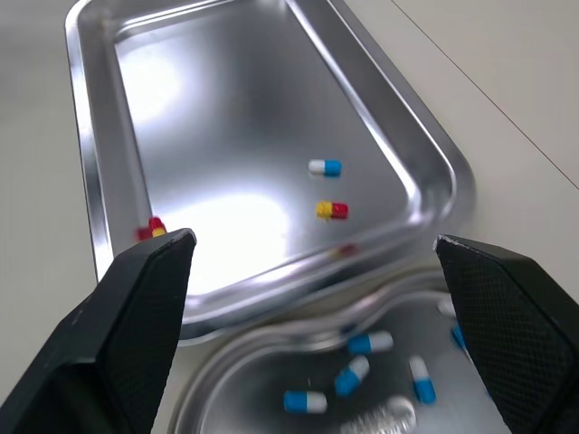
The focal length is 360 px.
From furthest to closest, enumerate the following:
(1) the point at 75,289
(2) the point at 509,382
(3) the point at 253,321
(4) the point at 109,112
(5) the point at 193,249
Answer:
1. (4) the point at 109,112
2. (1) the point at 75,289
3. (3) the point at 253,321
4. (5) the point at 193,249
5. (2) the point at 509,382

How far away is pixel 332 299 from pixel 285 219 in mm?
59

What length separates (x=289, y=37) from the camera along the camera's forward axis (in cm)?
29.3

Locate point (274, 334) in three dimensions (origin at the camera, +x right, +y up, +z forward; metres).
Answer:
(-0.008, -0.060, 0.182)

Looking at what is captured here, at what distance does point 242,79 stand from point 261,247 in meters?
0.14

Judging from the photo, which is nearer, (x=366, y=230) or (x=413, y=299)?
(x=413, y=299)

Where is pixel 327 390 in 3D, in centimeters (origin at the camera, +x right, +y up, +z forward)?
(1.8, -8.3, 17.0)

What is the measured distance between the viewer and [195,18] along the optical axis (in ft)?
1.01

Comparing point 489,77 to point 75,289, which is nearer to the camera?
point 75,289

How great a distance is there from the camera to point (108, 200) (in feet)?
0.66

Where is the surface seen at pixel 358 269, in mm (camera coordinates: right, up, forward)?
(35, -26, 181)

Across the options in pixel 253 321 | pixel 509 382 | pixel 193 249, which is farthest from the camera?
pixel 253 321

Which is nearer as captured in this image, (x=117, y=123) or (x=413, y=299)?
(x=413, y=299)

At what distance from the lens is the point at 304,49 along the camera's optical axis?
28.6 centimetres

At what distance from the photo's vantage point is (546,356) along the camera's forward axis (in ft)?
0.20

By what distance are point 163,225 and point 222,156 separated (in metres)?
0.06

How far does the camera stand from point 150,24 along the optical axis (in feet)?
1.01

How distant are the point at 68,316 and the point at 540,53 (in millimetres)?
358

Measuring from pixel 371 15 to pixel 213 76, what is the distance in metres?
0.15

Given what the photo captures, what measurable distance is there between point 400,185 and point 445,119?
71 millimetres

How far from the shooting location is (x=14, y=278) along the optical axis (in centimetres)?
20.7

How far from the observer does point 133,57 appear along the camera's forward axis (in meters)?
0.29

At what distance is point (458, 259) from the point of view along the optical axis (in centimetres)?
9.2
